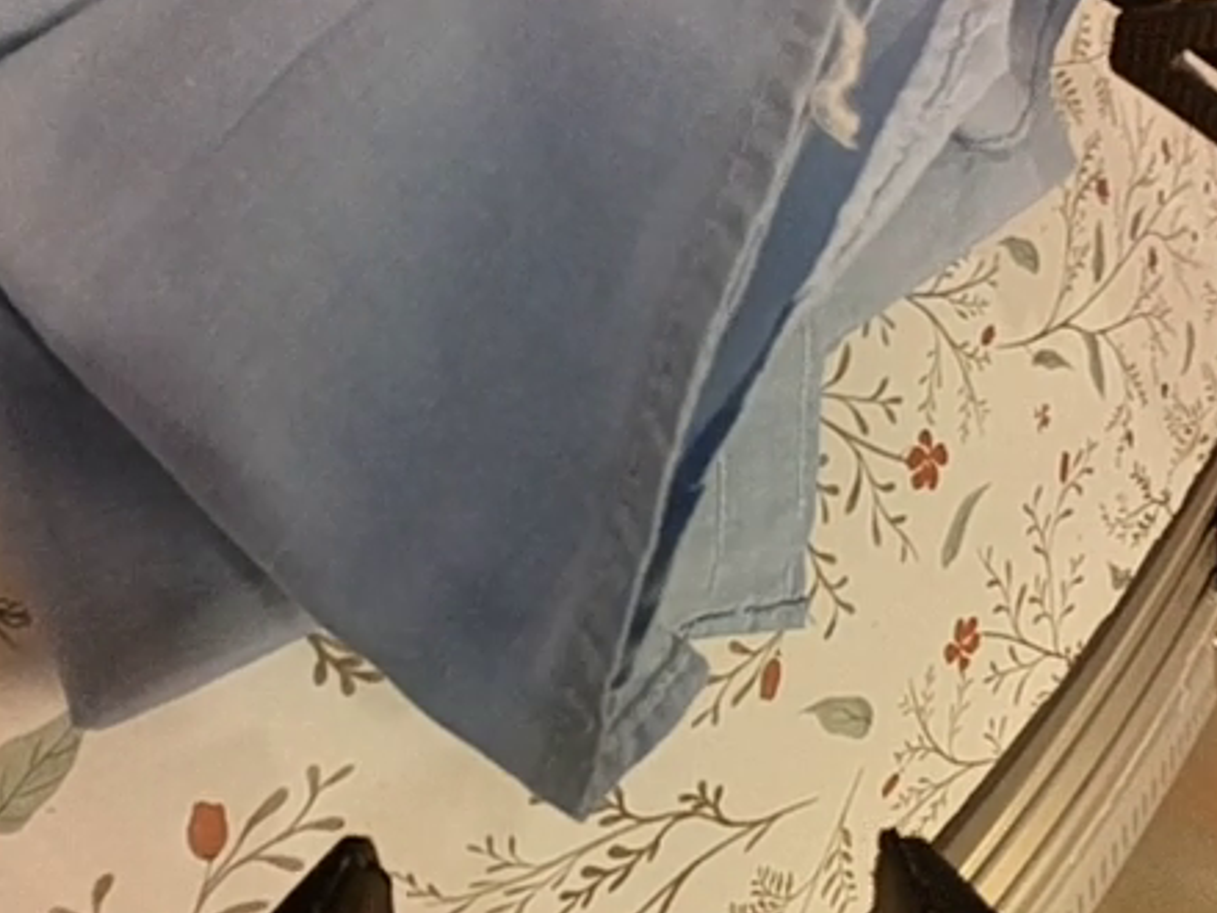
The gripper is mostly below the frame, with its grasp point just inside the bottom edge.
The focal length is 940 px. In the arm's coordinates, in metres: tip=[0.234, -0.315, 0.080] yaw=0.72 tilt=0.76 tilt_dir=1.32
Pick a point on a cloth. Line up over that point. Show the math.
Cloth: at (316, 286)
Where the gripper would land: (356, 684)
Gap right in the picture ≈ -0.023 m
Gap up in the picture ≈ 0.065 m
Picture right, in the arm's axes = (cos(yaw), sin(yaw)) = (cos(0.72), sin(0.72)) = (0.752, 0.659)
Picture up, in the arm's axes = (-sin(yaw), cos(yaw)) = (-0.659, 0.752)
Move = gap right × picture right + gap up × picture up = -0.023 × (0.752, 0.659) + 0.065 × (-0.659, 0.752) = (-0.060, 0.034) m
Target = tip + move = (0.234, -0.315) + (-0.060, 0.034) = (0.174, -0.281) m
Length of the move = √((-0.060)² + 0.034²) = 0.069 m
Lined up before the move (within 0.02 m)? 0.069 ≥ 0.02, so no
